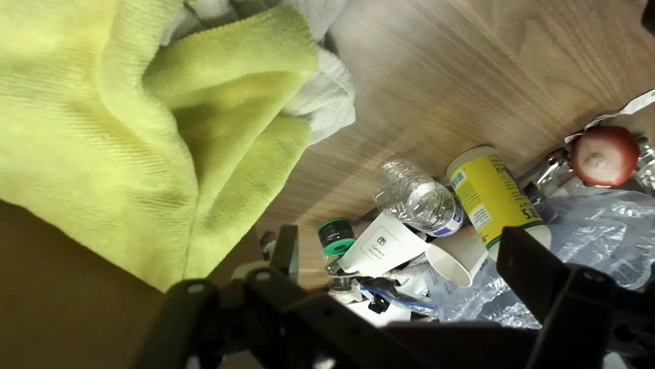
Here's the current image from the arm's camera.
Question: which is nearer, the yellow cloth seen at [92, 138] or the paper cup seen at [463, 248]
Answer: yellow cloth

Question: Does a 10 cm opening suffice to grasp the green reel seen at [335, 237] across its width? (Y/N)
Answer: Y.

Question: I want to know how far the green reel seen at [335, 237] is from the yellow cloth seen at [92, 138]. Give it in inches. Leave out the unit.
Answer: 13.8

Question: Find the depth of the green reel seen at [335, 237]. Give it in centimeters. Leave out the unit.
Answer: 48.6

